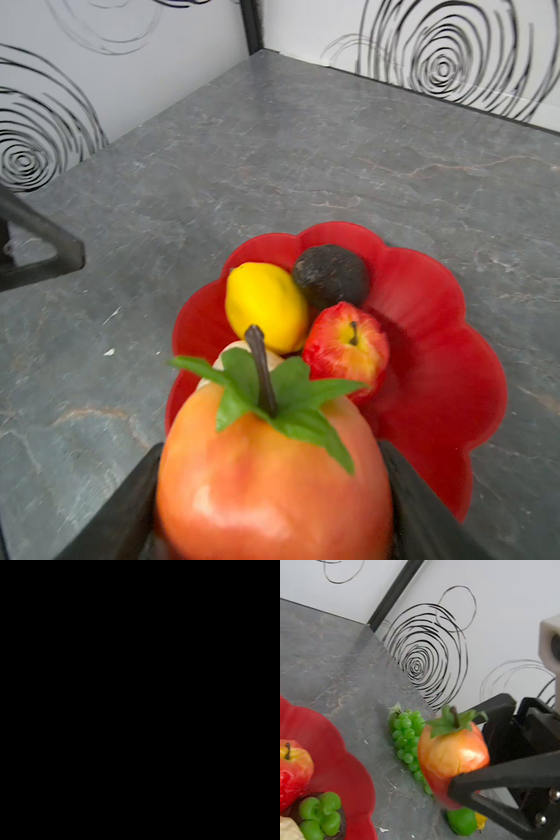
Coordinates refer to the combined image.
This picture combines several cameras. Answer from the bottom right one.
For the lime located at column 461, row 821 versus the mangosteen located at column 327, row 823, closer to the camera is the mangosteen.
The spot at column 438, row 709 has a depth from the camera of 84 cm.
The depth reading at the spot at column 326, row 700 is 46 cm.
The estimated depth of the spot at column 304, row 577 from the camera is 64 cm.
